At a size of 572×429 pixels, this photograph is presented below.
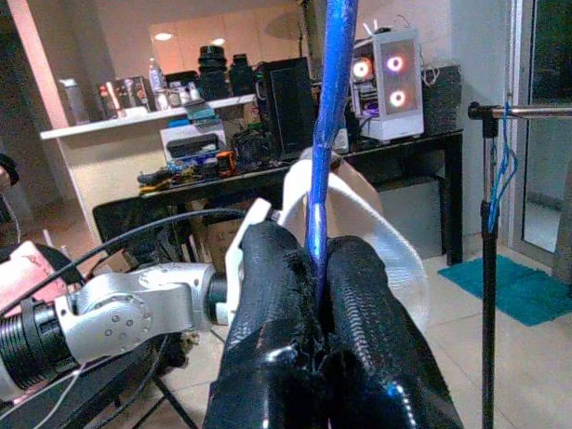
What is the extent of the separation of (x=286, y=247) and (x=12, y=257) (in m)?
1.163

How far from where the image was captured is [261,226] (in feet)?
0.309

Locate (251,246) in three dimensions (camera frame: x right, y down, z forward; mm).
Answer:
(-8, 7, 87)

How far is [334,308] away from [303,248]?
20 millimetres

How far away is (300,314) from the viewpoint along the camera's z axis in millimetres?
64

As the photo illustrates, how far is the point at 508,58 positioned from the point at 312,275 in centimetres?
177.9

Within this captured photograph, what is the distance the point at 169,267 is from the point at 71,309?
0.084m

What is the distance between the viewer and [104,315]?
293mm

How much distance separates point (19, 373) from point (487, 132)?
0.774 metres

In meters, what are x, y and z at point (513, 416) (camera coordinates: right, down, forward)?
(0.606, 0.537, 1.002)

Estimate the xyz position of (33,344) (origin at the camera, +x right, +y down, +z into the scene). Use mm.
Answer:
(-191, 98, 278)

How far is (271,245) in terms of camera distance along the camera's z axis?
0.274 ft

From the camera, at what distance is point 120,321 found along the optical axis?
11.71 inches

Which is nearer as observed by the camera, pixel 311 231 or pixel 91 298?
pixel 311 231

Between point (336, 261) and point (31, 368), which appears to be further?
point (31, 368)

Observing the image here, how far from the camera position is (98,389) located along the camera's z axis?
89.0cm

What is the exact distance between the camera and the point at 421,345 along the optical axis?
6.4 cm

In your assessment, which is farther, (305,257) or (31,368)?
(31,368)

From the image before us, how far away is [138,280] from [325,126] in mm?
288

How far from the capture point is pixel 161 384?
115.5 cm

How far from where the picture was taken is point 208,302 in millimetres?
322
